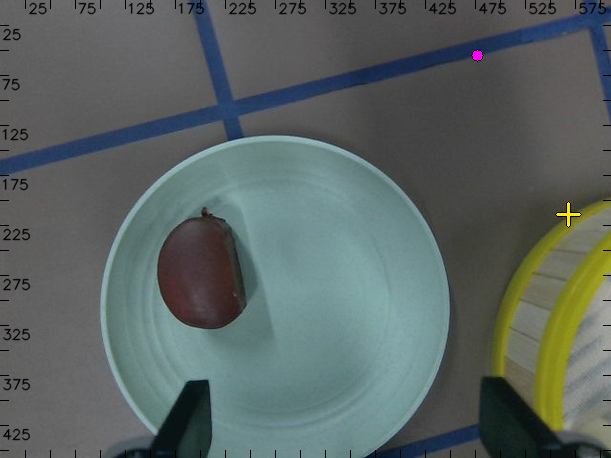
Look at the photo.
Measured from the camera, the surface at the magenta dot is 28.0cm away.
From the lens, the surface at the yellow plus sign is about 28.5cm away.
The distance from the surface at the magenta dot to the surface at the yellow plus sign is 11.8cm.
